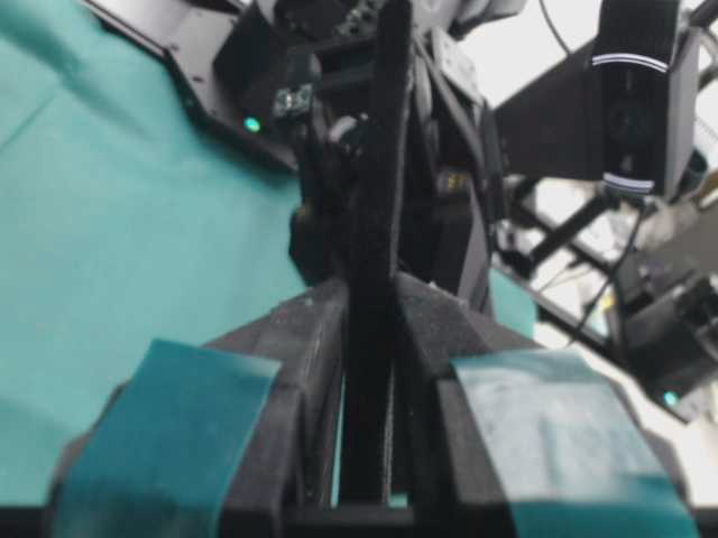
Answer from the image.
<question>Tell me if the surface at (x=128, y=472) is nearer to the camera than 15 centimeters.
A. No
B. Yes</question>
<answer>B</answer>
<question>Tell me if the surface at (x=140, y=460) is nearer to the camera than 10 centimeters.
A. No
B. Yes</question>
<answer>B</answer>
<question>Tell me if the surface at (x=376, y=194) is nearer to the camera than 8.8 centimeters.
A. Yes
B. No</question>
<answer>B</answer>
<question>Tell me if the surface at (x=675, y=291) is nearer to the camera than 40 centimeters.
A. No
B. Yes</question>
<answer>A</answer>
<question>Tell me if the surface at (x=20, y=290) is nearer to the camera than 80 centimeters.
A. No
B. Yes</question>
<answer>B</answer>
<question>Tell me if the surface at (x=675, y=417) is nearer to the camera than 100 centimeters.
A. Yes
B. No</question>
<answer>A</answer>
